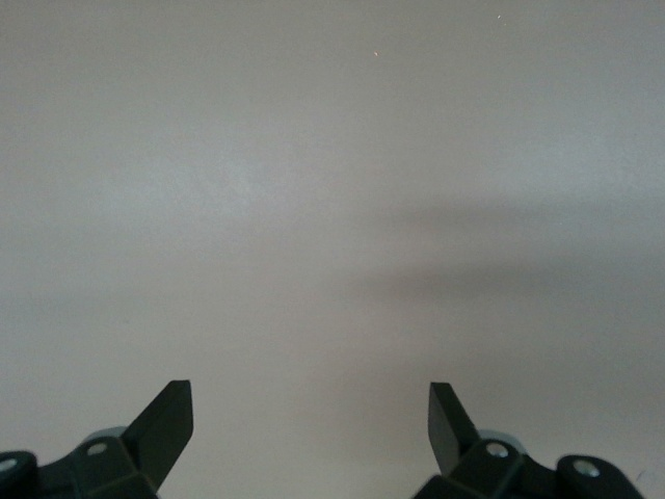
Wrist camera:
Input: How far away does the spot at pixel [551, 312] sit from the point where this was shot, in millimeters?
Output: roughly 528 millimeters
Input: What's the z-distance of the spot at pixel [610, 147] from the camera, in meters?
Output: roughly 0.491 meters
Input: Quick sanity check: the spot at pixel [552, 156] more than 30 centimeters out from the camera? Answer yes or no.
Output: yes
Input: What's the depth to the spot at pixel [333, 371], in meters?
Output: roughly 0.560 meters
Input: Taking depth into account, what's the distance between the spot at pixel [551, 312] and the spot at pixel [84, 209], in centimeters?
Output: roughly 63.6 centimeters
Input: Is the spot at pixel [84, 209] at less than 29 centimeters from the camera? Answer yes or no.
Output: no
